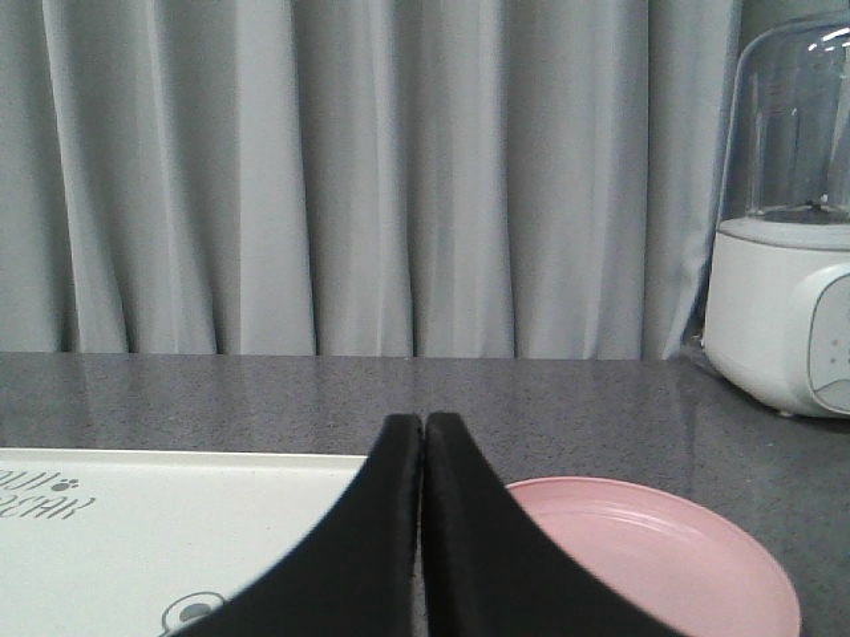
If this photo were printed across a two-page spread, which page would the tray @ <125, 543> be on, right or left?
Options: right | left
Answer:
left
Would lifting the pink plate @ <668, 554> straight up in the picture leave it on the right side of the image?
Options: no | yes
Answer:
yes
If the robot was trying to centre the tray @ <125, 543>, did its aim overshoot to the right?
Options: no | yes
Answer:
yes
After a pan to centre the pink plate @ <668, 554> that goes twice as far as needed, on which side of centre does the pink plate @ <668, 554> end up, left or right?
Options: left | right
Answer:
left
